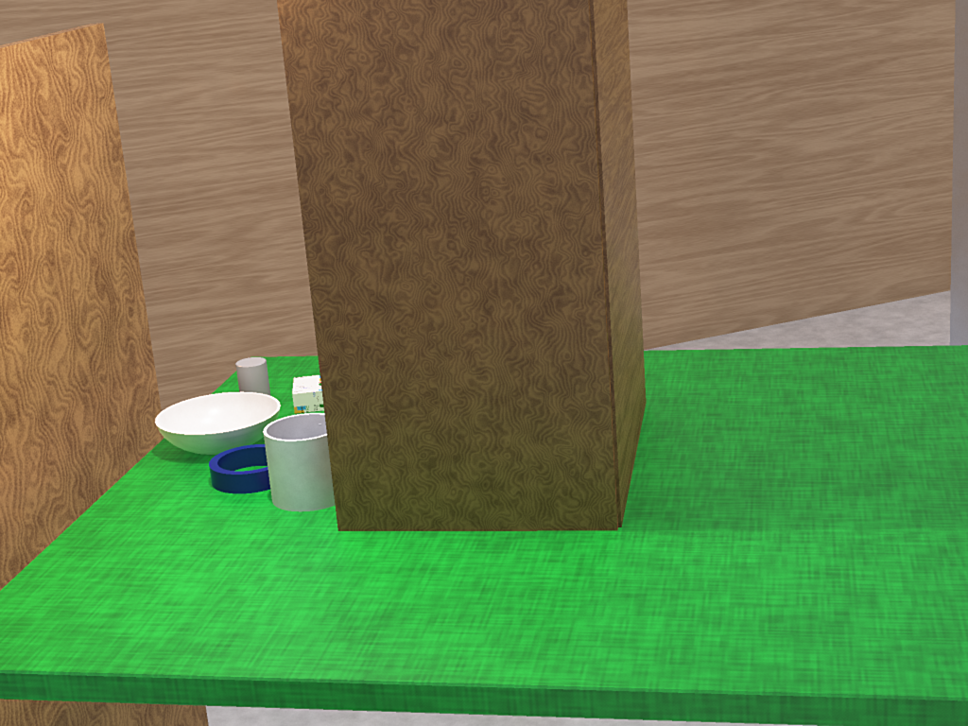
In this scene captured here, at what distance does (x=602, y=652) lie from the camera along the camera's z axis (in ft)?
4.337

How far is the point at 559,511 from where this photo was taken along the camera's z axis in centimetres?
156.7

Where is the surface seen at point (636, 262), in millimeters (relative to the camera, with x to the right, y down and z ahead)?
(184, -121, 1832)

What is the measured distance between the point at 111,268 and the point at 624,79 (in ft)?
2.753

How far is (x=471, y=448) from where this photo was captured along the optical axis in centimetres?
156.1

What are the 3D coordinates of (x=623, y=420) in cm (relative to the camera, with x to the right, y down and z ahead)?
(14.8, 6.1, 161.6)

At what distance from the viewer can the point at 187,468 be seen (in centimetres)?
183.2

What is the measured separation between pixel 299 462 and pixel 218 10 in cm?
287.0

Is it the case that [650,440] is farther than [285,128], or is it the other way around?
[285,128]

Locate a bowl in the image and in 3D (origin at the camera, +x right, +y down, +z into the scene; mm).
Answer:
[217,420], at (-341, 73, 1950)

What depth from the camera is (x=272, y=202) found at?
4453mm

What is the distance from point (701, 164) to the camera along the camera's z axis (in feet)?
16.179

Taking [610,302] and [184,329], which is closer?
[610,302]

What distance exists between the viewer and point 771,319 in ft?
16.999

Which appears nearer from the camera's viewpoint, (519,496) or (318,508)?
(519,496)

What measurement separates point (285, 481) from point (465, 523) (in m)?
0.218

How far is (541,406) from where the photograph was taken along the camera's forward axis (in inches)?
60.40

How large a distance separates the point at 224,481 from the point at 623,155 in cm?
58.4
